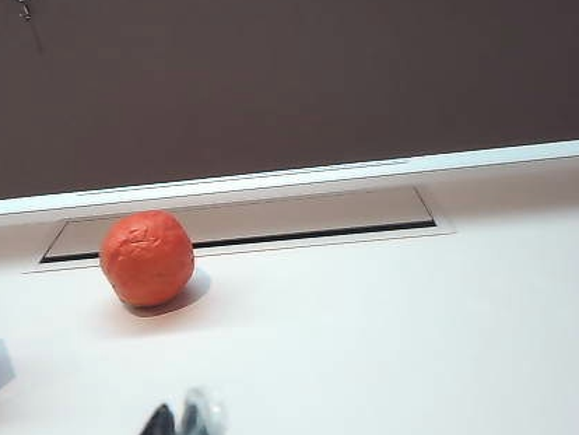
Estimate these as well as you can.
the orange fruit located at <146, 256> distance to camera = 464 millimeters
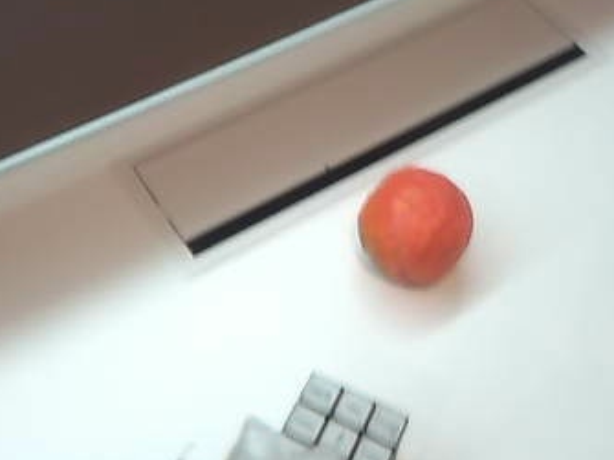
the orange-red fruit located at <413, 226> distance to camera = 502 millimeters
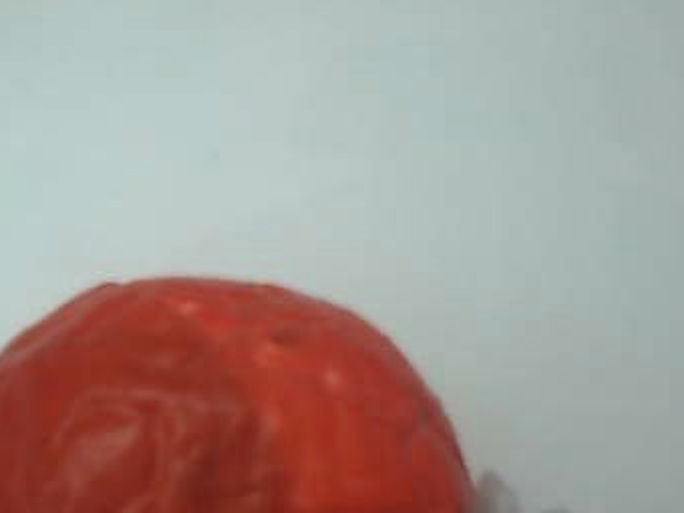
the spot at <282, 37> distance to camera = 207 millimeters
